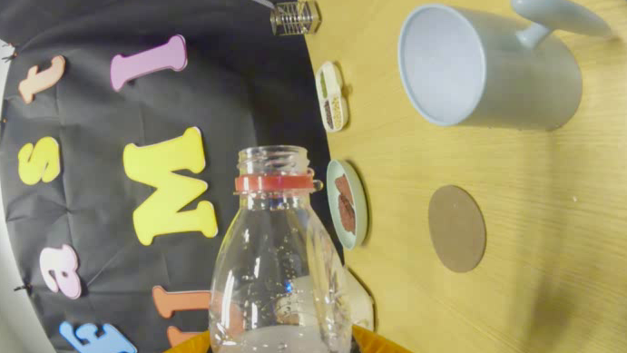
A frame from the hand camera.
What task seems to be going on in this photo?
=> A clear plastic bottle is being held in a gripper, apparently to be moved or poured at the table.
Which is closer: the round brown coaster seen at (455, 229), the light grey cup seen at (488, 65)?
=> the light grey cup
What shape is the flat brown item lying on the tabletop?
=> The flat brown item is round, like a disc.
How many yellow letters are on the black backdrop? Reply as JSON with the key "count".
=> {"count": 2}
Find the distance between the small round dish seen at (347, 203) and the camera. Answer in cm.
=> 59.7 cm
